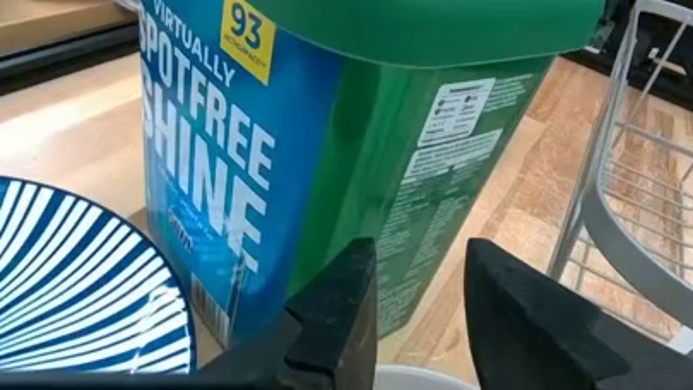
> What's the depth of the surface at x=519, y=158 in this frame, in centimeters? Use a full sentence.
The distance from the camera to the surface at x=519, y=158 is 45.7 cm.
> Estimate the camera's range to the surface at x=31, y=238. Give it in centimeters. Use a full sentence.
The depth of the surface at x=31, y=238 is 26.3 cm.
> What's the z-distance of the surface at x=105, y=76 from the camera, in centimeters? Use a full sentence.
In this image, the depth of the surface at x=105, y=76 is roughly 41.7 cm.
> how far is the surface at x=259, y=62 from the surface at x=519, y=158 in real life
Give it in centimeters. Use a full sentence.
Taking depth into account, the surface at x=519, y=158 and the surface at x=259, y=62 are 33.2 cm apart.
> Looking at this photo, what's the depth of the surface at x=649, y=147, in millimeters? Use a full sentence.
In this image, the depth of the surface at x=649, y=147 is roughly 540 mm.
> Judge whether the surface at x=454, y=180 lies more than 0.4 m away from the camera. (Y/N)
N
